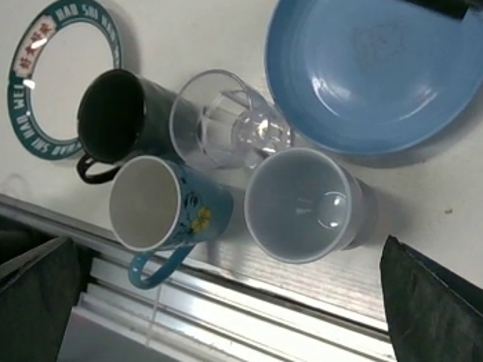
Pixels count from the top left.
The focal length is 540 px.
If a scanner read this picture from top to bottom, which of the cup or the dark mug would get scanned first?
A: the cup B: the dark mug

B

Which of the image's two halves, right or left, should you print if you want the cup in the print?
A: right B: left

B

